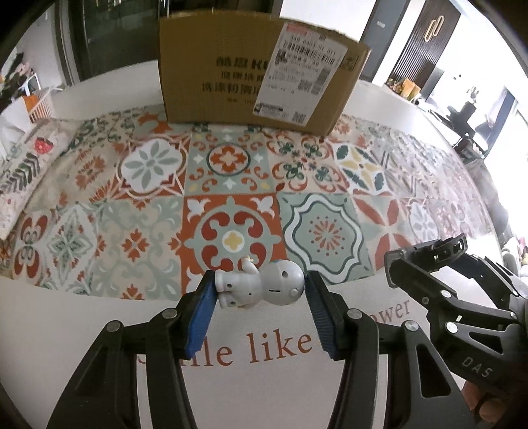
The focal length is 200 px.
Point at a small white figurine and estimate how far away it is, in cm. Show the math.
Location: (261, 289)
Opposite edges: (215, 285), (304, 277)
Span in pixels = √((304 − 215)² + (285 − 277)²) = 89 px
Physical span ≈ 4.9 cm
Depth = focal length × physical span / span in pixels = 200 × 4.9 / 89 = 11.0 cm
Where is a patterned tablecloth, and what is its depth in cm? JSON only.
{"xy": [148, 165], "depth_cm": 20.1}
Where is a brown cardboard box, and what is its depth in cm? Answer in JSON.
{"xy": [247, 69], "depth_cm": 17.4}
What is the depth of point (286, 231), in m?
0.191
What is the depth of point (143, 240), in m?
0.163
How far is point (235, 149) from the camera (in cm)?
22.9
